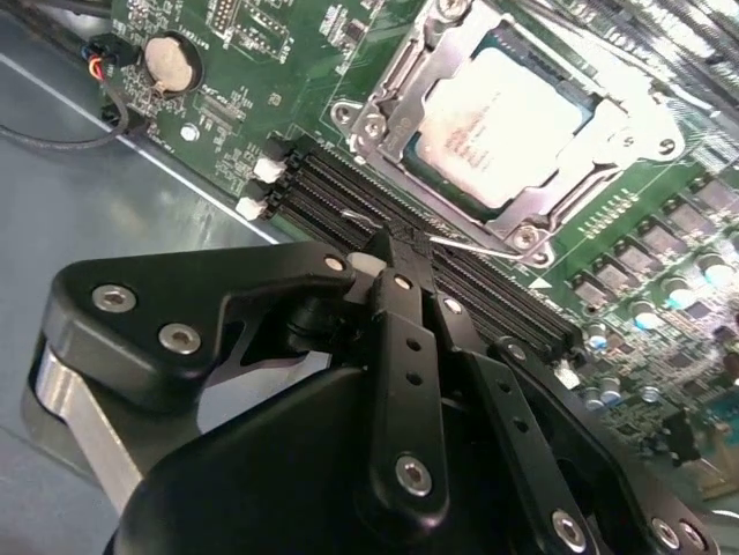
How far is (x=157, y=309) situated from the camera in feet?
0.239

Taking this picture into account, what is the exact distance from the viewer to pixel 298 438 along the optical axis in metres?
0.068

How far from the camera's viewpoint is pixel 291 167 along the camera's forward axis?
174mm

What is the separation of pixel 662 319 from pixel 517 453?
0.460 feet

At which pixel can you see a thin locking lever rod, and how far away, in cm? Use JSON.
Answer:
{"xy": [473, 245], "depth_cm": 18.6}

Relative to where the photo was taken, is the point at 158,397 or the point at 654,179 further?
the point at 654,179

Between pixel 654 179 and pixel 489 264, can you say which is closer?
pixel 654 179

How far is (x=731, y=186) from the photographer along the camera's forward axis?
147mm

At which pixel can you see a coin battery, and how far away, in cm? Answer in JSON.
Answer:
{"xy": [171, 64], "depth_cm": 17.2}

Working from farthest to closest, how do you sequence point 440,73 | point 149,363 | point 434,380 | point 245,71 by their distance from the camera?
point 245,71 > point 440,73 > point 434,380 > point 149,363

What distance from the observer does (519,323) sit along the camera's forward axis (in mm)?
197

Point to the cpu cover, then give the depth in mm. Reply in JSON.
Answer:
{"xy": [387, 97], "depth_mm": 156}

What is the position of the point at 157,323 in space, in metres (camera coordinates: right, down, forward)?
(-0.032, 0.007, 0.071)

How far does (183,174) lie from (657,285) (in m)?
0.199

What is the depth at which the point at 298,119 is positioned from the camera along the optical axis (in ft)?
0.579

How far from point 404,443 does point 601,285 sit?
0.453ft

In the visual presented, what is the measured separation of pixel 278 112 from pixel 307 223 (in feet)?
0.154

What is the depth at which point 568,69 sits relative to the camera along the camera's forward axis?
0.454 ft

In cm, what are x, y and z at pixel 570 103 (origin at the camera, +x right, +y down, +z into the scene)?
(6.3, -5.3, 14.1)

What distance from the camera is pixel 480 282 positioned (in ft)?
0.631
